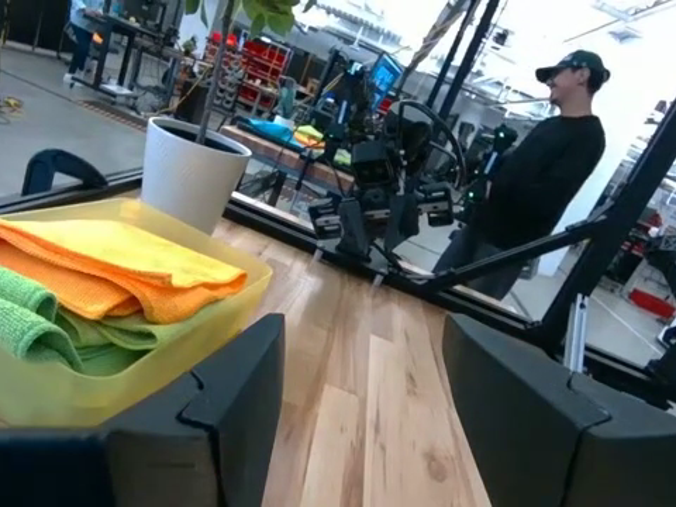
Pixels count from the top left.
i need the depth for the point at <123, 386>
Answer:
about 0.258 m
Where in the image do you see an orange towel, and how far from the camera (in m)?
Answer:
<102, 261>, 0.284 m
